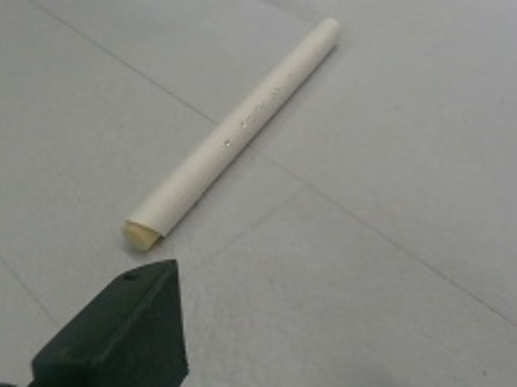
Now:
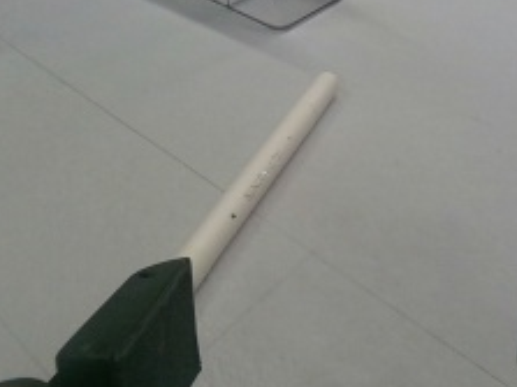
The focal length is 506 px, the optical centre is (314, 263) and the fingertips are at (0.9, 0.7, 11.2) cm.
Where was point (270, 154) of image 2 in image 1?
[268, 88]
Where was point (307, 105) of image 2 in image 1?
[308, 47]
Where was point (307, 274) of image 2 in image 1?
[302, 205]
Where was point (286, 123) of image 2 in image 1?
[286, 62]
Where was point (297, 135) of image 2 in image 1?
[298, 75]
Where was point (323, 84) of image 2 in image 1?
[326, 28]
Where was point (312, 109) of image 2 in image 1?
[314, 52]
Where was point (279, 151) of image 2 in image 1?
[278, 88]
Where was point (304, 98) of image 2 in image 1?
[307, 40]
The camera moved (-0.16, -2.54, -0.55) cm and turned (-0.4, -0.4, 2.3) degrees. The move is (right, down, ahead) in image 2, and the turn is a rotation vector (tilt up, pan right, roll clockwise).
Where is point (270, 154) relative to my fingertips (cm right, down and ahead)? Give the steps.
In image 1: (268, 88)
Lens distortion: small
Corrected for the turn = (268, 88) rotated by (0.4, 0.4, -2.3) degrees = (264, 86)
Shift in y = 86 - 154 = -68 px
Pixels from centre = 86 - 263 = -177 px
Depth = (focal length * move down - pixels from centre * move ahead) / shift = (506 * (-2.54) - (-177) * (-0.55)) / (-68) = (-1285.24 - 97.35) / (-68) = -1382.59 / (-68) = 20.3 cm
Right of the camera = (x - centre x) * depth / focal length = (270 - 314) * 20.3 / 506 = -1.8 cm
Down from the camera = (y - centre y) * depth / focal length = (154 - 263) * 20.3 / 506 = -4.4 cm
From the fingertips = (right, down, depth) - fingertips = (-1.8, -4.4, 20.3) - (0.9, 0.7, 11.2) = (-2.7, -5.1, 9.1) cm
Would closing now pinch that exact spot? no
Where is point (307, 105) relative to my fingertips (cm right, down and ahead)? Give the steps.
In image 1: (308, 47)
Lens distortion: small
Corrected for the turn = (308, 47) rotated by (0.4, 0.4, -2.3) degrees = (303, 43)
Shift in y = 43 - 105 = -62 px
Pixels from centre = 43 - 263 = -220 px
Depth = (focal length * move down - pixels from centre * move ahead) / shift = (506 * (-2.54) - (-220) * (-0.55)) / (-62) = (-1285.24 - 121) / (-62) = -1406.24 / (-62) = 22.7 cm
Right of the camera = (x - centre x) * depth / focal length = (307 - 314) * 22.7 / 506 = -0.3 cm
Down from the camera = (y - centre y) * depth / focal length = (105 - 263) * 22.7 / 506 = -7.1 cm
From the fingertips = (right, down, depth) - fingertips = (-0.3, -7.1, 22.7) - (0.9, 0.7, 11.2) = (-1.2, -7.8, 11.5) cm
Would closing now pinch that exact spot? no
